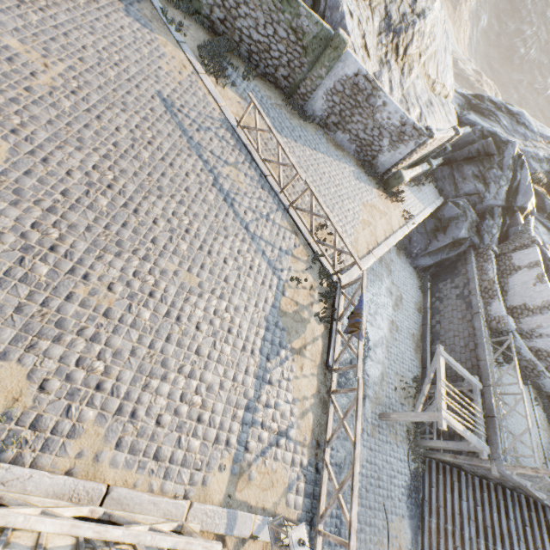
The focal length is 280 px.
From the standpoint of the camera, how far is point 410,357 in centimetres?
1609

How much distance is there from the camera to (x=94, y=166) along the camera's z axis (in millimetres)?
6527

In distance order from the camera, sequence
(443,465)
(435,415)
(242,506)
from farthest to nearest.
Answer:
(443,465), (435,415), (242,506)

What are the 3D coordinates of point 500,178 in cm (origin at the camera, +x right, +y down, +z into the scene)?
(1564, -670, 1906)

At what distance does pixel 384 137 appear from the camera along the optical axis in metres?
13.7

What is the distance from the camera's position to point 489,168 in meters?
19.4

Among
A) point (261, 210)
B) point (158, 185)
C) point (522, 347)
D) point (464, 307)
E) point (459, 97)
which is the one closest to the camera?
point (158, 185)

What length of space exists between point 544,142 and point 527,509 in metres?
27.1

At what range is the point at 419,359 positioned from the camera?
54.3ft

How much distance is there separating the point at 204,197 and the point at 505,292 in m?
18.9

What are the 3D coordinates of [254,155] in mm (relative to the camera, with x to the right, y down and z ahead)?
(-733, -4321, 9984)

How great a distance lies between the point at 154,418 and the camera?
5.23 m

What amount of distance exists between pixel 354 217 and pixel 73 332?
10.9 meters

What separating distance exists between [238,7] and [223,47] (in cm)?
145

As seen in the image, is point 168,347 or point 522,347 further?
point 522,347

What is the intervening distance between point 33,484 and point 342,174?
45.6 ft

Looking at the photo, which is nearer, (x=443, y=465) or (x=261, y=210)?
(x=261, y=210)

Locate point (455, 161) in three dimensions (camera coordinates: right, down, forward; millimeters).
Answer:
(13718, -8676, 20953)

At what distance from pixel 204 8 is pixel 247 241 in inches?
413

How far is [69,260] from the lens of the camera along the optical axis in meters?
5.48

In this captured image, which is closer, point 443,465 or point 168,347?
point 168,347

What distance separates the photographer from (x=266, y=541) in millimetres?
5469

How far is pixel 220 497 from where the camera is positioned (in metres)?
5.33
